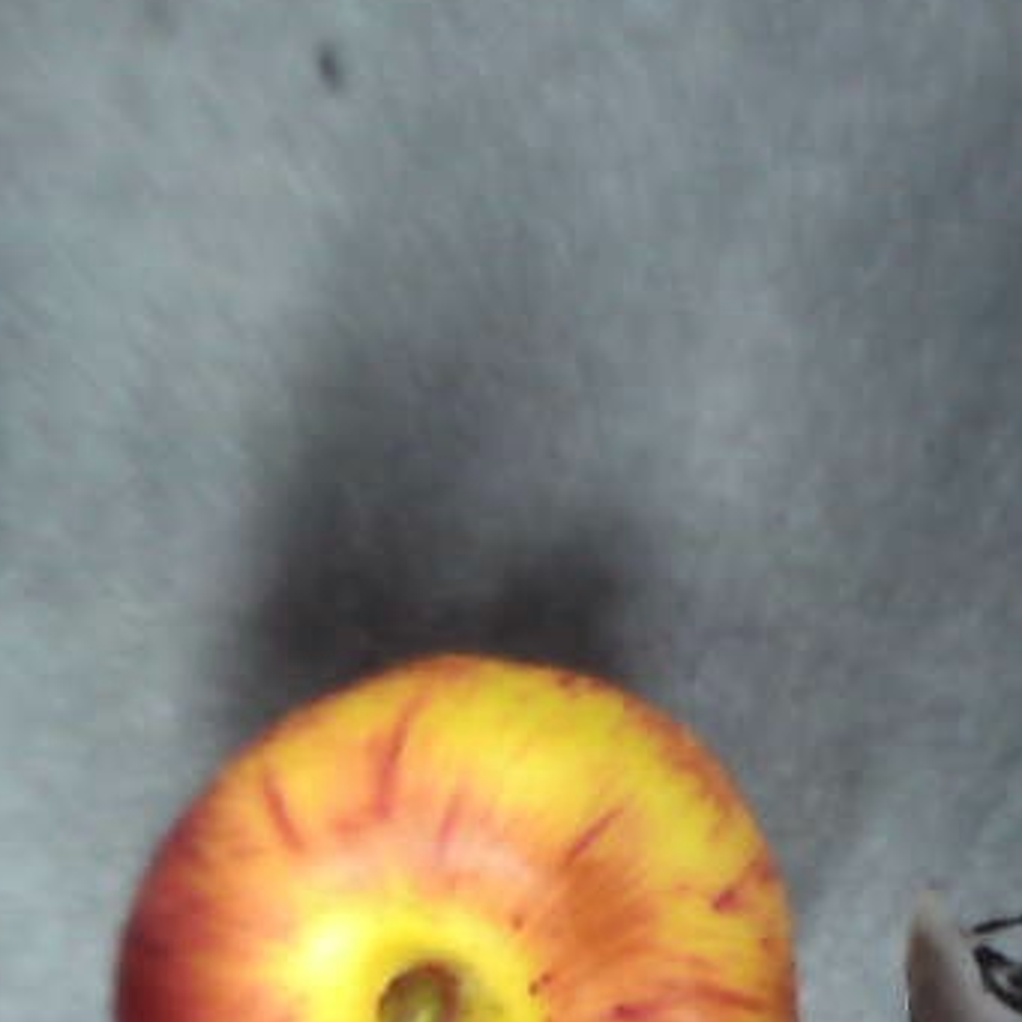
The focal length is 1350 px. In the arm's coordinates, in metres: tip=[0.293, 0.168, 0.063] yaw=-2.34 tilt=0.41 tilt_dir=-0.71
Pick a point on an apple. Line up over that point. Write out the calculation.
Apple: pixel (457, 1002)
Going straight down, the gripper lands at: (454, 955)
Error right in the image ~ 0.001 m
Error up in the image ~ -0.003 m
Image right, in the arm's axes = (cos(yaw), sin(yaw)) = (cos(-2.34), sin(-2.34)) = (-0.696, -0.718)
Image up, in the arm's axes = (-sin(yaw), cos(yaw)) = (0.718, -0.696)
Move = error right * image right + error up * image up = 0.001 * (-0.696, -0.718) + (-0.003) * (0.718, -0.696) = (-0.003, 0.001) m
New position = tip + move = (0.293, 0.168) + (-0.003, 0.001) = (0.290, 0.169) m
Length of the move = sqrt((-0.003)**2 + 0.001**2) = 0.003 m
Lined up before the move (within 0.02 m)? 0.003 < 0.02, so yes
